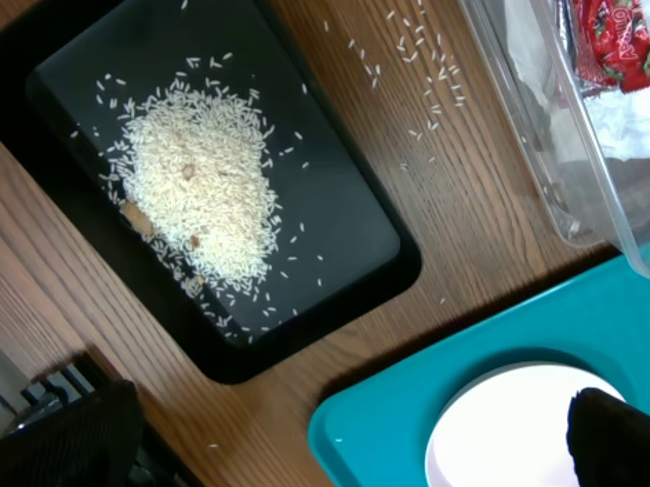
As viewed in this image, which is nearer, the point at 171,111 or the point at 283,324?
the point at 171,111

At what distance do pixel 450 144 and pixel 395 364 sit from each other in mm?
182

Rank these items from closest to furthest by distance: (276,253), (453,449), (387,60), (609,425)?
(609,425), (387,60), (276,253), (453,449)

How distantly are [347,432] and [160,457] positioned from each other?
0.542 feet

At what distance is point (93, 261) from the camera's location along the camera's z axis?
0.36 metres

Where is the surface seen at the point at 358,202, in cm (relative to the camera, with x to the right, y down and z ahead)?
(2.5, -3.1, 33.7)

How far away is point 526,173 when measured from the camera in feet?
1.07

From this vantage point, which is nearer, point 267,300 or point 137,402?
point 137,402

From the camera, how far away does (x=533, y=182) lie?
1.080ft

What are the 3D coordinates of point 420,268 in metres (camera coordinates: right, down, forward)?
(0.075, 0.020, 0.347)

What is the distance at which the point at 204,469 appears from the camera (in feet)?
1.38

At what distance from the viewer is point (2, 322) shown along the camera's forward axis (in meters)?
0.38

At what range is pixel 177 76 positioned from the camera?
31.3cm

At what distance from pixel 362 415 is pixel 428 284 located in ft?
0.44

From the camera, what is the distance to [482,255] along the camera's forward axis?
348 millimetres

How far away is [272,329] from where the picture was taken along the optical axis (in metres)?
0.37

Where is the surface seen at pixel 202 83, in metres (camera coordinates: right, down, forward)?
(-0.083, -0.109, 0.314)

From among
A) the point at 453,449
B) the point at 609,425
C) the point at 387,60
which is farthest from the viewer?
the point at 453,449

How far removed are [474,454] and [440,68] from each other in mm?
336

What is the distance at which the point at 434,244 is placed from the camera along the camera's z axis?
346 millimetres

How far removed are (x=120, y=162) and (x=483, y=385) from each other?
0.34 meters

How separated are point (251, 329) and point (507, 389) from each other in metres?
0.22
